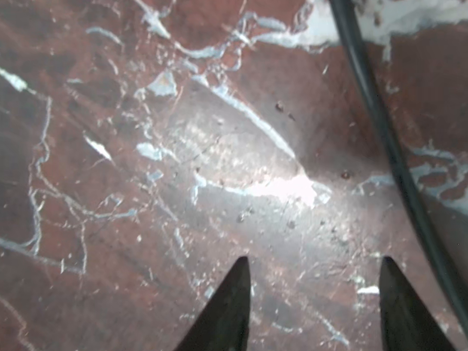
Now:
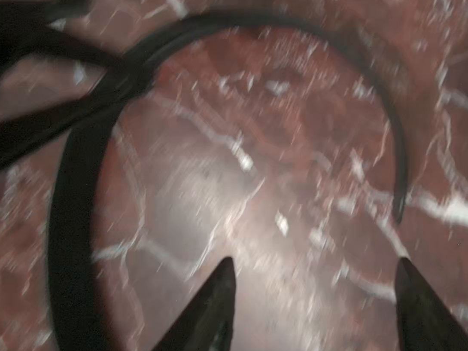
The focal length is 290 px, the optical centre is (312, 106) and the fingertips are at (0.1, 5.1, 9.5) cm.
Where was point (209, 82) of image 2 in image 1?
out of view
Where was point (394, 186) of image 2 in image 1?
[215, 26]
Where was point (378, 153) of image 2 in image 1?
out of view
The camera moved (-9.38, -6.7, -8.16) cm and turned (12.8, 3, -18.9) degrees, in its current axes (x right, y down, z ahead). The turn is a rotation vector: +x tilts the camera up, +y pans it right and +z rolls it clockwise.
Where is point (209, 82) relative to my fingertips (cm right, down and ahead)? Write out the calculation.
Same point in image 1: out of view, so can't triangulate
Depth ~ 22.4 cm
Right of the camera ~ -8.0 cm
Down from the camera ~ -1.7 cm
Offset = (right, down, depth) - fingertips = (-8.0, -1.7, 22.4) - (0.1, 5.1, 9.5) = (-8.1, -6.8, 12.9) cm
Would the fingertips close on that exact spot? no
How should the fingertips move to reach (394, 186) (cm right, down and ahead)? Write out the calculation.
Same point in image 1: (215, 26)
Lens distortion: small
Corrected for the turn = (215, 26) rotated by (-12.8, -3, 18.9) degrees = (223, 63)
Shift in x = 223 - 394 = -171 px
Pixels from centre = 223 - 312 = -89 px
Depth = (focal length * move right - pixels from centre * move ahead) / shift = (290 * (-9.38) - (-89) * (-8.16)) / (-171) = (-2720.2 - 726.24) / (-171) = -3446.44 / (-171) = 20.2 cm
Right of the camera ~ 5.7 cm
Down from the camera ~ 5.2 cm
Offset = (right, down, depth) - fingertips = (5.7, 5.2, 20.2) - (0.1, 5.1, 9.5) = (5.6, 0.1, 10.7) cm
Would the fingertips close on that exact spot? no
